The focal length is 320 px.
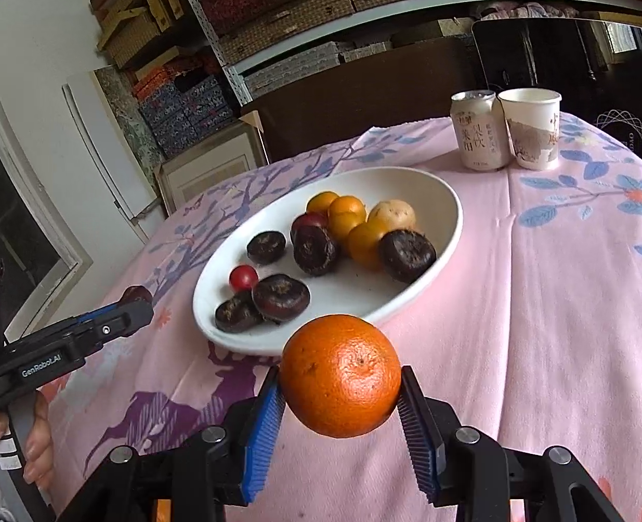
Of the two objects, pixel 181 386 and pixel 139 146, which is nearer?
pixel 181 386

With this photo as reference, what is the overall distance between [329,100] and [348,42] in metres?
0.304

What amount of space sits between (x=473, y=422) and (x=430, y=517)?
55 mm

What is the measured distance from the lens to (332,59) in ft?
3.423

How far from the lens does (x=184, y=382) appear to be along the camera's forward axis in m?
0.254

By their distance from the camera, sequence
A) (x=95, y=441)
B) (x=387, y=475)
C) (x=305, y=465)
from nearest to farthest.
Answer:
(x=387, y=475), (x=305, y=465), (x=95, y=441)

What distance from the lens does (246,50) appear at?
3.389ft

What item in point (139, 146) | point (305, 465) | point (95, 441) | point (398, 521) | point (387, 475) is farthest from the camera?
point (139, 146)

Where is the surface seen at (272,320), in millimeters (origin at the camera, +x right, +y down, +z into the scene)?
(-37, 44, 239)

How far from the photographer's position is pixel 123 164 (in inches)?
52.15

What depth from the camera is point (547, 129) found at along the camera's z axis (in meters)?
0.252

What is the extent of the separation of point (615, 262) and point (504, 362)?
0.119 meters

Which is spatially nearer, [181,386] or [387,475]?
[387,475]

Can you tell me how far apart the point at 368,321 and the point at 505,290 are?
10.2 cm

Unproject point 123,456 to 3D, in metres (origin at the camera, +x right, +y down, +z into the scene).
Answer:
(-0.052, 0.047, 0.059)

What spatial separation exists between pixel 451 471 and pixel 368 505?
9.8cm

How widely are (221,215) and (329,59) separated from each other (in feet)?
2.869

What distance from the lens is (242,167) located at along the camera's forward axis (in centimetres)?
127.9

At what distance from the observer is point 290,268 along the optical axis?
31.2cm

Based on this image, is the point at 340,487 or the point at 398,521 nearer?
the point at 398,521

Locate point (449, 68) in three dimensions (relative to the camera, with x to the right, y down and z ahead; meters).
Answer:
(0.415, -0.664, 0.882)

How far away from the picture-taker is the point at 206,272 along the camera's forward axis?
322mm

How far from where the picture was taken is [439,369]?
17.3 centimetres
